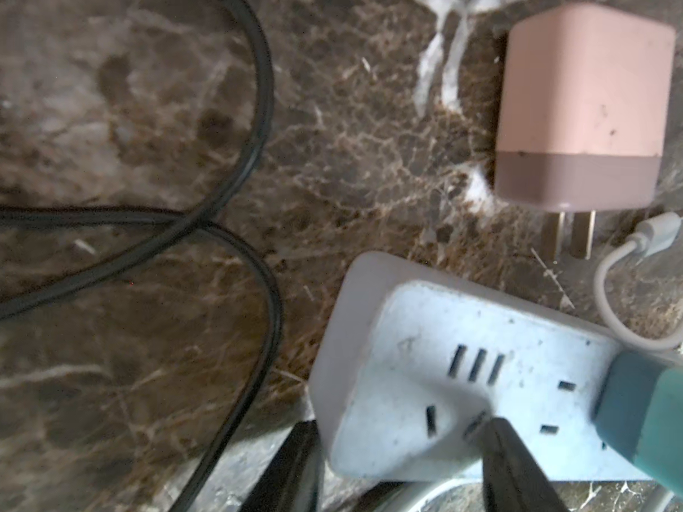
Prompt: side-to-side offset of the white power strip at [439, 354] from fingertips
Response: Best guess: 0.9 cm right.

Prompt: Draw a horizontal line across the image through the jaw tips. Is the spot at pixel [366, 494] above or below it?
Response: The spot at pixel [366, 494] appears below the jaw tips in the image.

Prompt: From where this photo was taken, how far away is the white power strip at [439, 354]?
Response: That's 8.4 cm.

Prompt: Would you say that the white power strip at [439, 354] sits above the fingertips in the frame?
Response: Yes.

